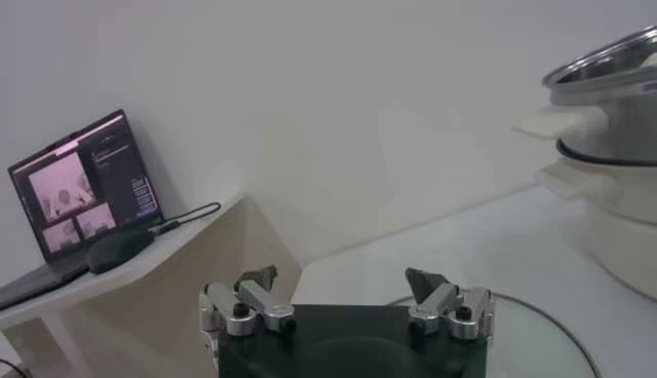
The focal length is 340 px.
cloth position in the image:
not in view
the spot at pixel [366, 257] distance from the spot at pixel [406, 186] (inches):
6
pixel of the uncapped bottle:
not in frame
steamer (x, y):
[616, 93]
